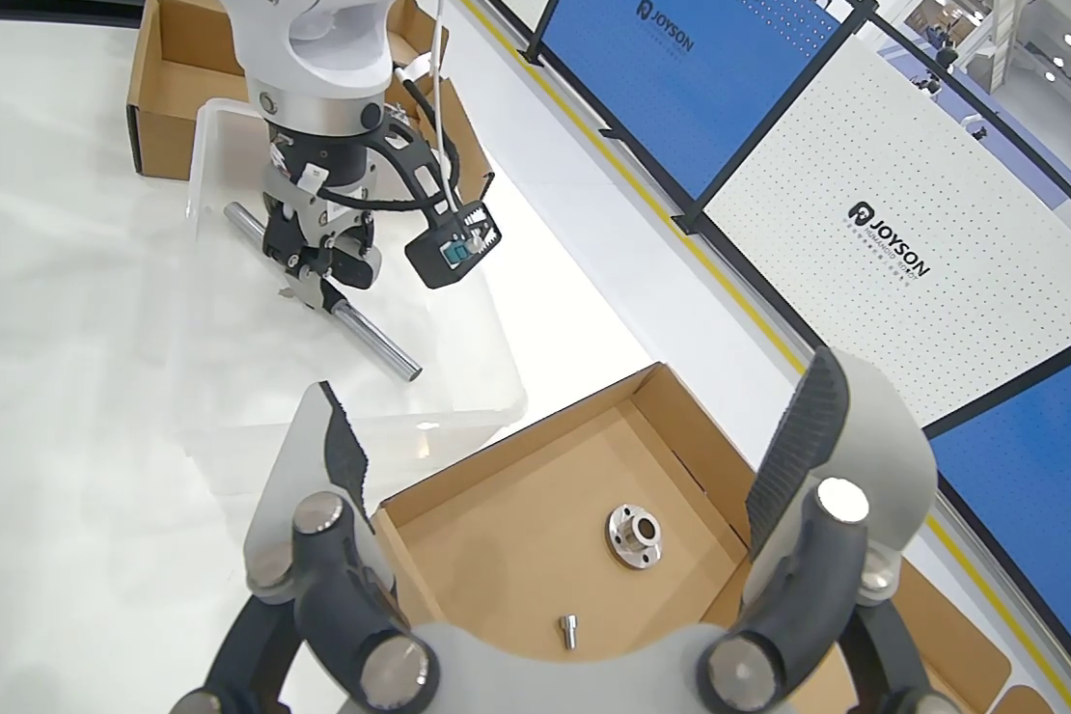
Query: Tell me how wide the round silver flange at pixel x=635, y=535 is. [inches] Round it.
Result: 2 in
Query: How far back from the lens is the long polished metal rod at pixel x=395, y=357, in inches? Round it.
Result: 15 in
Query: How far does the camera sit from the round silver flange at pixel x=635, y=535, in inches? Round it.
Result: 15 in
